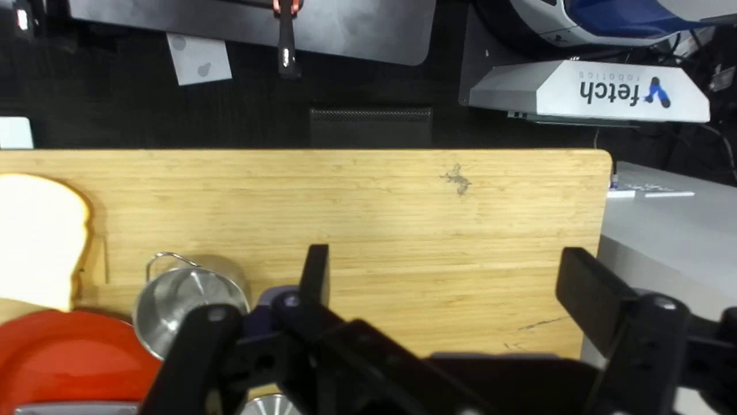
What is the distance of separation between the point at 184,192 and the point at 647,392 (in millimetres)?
480

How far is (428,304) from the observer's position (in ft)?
1.831

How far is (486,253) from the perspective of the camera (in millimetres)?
550

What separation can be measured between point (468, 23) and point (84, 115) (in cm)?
114.9

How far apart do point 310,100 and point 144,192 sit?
0.872 m

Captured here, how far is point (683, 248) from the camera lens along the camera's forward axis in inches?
24.44

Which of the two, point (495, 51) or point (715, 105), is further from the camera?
point (715, 105)

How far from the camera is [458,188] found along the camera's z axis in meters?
0.522

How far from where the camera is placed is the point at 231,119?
126.1 centimetres

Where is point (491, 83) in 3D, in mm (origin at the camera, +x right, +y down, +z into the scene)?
(356, -366, 1224)

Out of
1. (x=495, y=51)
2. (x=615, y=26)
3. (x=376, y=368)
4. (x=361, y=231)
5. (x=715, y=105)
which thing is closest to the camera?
(x=376, y=368)

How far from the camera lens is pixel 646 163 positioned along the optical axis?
57.10 inches

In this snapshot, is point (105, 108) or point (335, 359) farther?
point (105, 108)

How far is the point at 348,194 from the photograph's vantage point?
0.507 m

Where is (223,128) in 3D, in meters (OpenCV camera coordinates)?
(-0.435, -0.244, 1.265)

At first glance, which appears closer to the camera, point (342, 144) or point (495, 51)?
point (342, 144)

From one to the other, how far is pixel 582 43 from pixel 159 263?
40.66 inches

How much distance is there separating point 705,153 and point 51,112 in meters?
2.079

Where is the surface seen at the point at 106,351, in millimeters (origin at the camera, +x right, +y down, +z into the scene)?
(-314, 170, 507)

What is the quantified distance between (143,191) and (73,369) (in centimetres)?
23.8

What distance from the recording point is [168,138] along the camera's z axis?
124.9 centimetres

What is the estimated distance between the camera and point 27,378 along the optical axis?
0.502 metres

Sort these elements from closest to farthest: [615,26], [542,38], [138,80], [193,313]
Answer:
[193,313]
[615,26]
[542,38]
[138,80]
